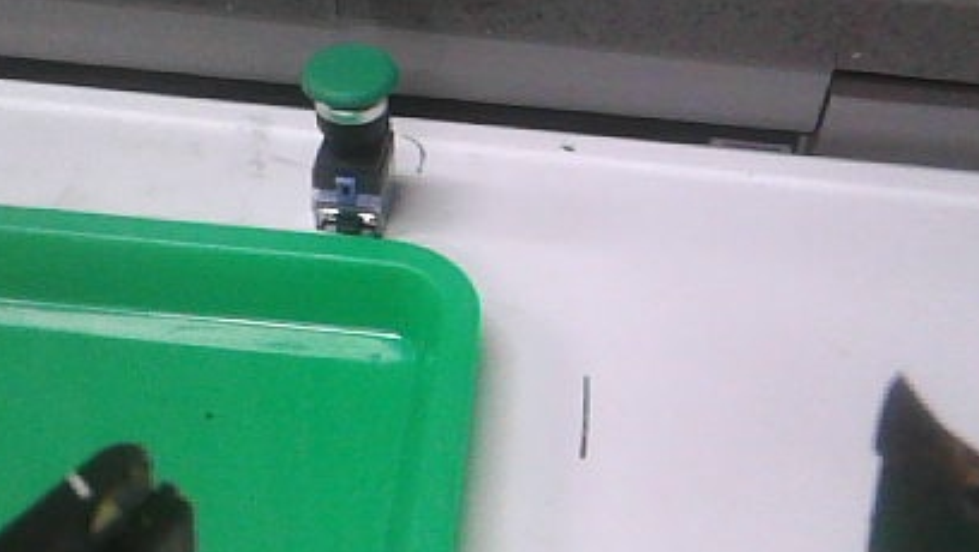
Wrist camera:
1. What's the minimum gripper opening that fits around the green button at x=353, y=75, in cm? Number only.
4
